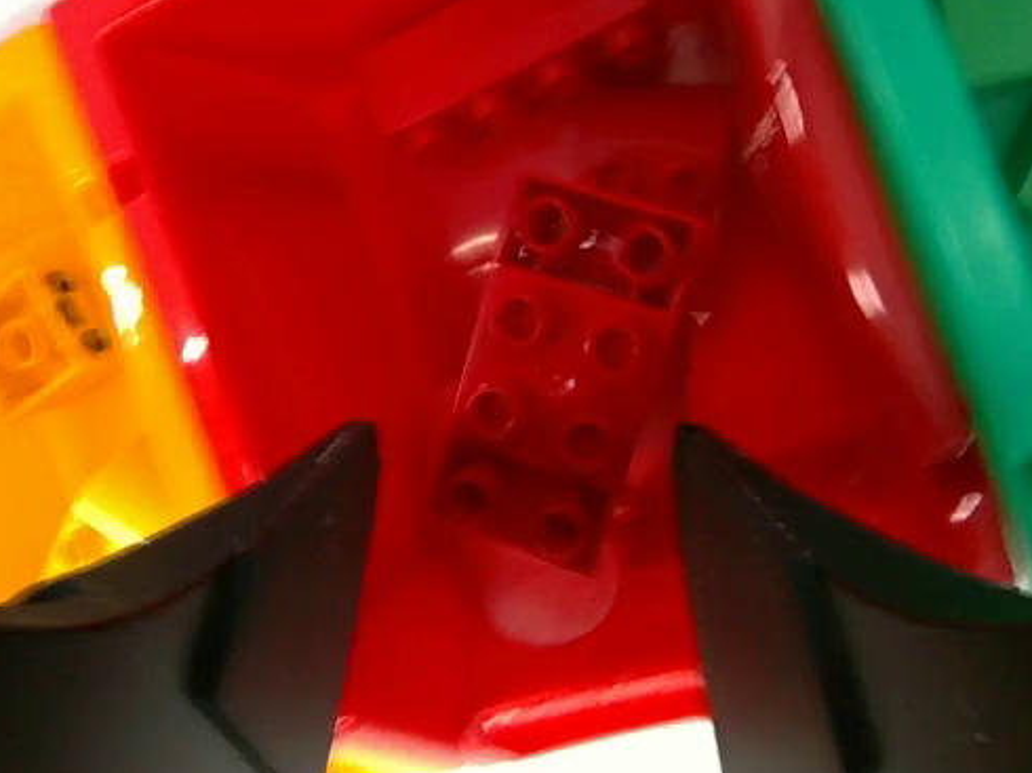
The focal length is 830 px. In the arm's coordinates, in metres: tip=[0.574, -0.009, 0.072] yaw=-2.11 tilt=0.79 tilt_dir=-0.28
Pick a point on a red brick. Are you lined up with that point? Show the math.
Red brick: at (561, 392)
Going straight down, the gripper lands at: (549, 417)
Error right in the picture ≈ 0.002 m
Error up in the picture ≈ 0.005 m
Picture right, in the arm's axes = (cos(yaw), sin(yaw)) = (cos(-2.11), sin(-2.11)) = (-0.513, -0.858)
Picture up, in the arm's axes = (-sin(yaw), cos(yaw)) = (0.858, -0.513)
Move = error right * picture right + error up * picture up = 0.002 * (-0.513, -0.858) + 0.005 * (0.858, -0.513) = (0.003, -0.004) m
Target = tip + move = (0.574, -0.009) + (0.003, -0.004) = (0.577, -0.013) m
Length of the move = sqrt(0.003^2 + (-0.004)^2) = 0.005 m
Lined up (within 0.02 m)? 0.005 < 0.02, so yes
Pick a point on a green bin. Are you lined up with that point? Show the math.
Green bin: at (908, 182)
Going straight down, the gripper lands at: (549, 417)
Error right in the picture ≈ 0.058 m
Error up in the picture ≈ 0.043 m
Picture right, in the arm's axes = (cos(yaw), sin(yaw)) = (cos(-2.11), sin(-2.11)) = (-0.513, -0.858)
Picture up, in the arm's axes = (-sin(yaw), cos(yaw)) = (0.858, -0.513)
Move = error right * picture right + error up * picture up = 0.058 * (-0.513, -0.858) + 0.043 * (0.858, -0.513) = (0.007, -0.072) m
Target = tip + move = (0.574, -0.009) + (0.007, -0.072) = (0.581, -0.081) m
Length of the move = sqrt(0.007^2 + (-0.072)^2) = 0.072 m
Lined up (within 0.02 m)? 0.072 >= 0.02, so no
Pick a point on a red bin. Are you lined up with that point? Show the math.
Red bin: at (276, 97)
Going straight down, the gripper lands at: (549, 417)
Error right in the picture ≈ -0.063 m
Error up in the picture ≈ 0.068 m
Picture right, in the arm's axes = (cos(yaw), sin(yaw)) = (cos(-2.11), sin(-2.11)) = (-0.513, -0.858)
Picture up, in the arm's axes = (-sin(yaw), cos(yaw)) = (0.858, -0.513)
Move = error right * picture right + error up * picture up = -0.063 * (-0.513, -0.858) + 0.068 * (0.858, -0.513) = (0.091, 0.019) m
Target = tip + move = (0.574, -0.009) + (0.091, 0.019) = (0.665, 0.010) m
Length of the move = sqrt(0.091^2 + 0.019^2) = 0.093 m
Lined up (within 0.02 m)? 0.093 >= 0.02, so no
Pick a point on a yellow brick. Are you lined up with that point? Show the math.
Yellow brick: at (45, 329)
Going straight down, the gripper lands at: (549, 417)
Error right in the picture ≈ -0.149 m
Error up in the picture ≈ 0.012 m
Picture right, in the arm's axes = (cos(yaw), sin(yaw)) = (cos(-2.11), sin(-2.11)) = (-0.513, -0.858)
Picture up, in the arm's axes = (-sin(yaw), cos(yaw)) = (0.858, -0.513)
Move = error right * picture right + error up * picture up = -0.149 * (-0.513, -0.858) + 0.012 * (0.858, -0.513) = (0.087, 0.122) m
Target = tip + move = (0.574, -0.009) + (0.087, 0.122) = (0.661, 0.113) m
Length of the move = sqrt(0.087^2 + 0.122^2) = 0.150 m
Lined up (within 0.02 m)? 0.150 >= 0.02, so no
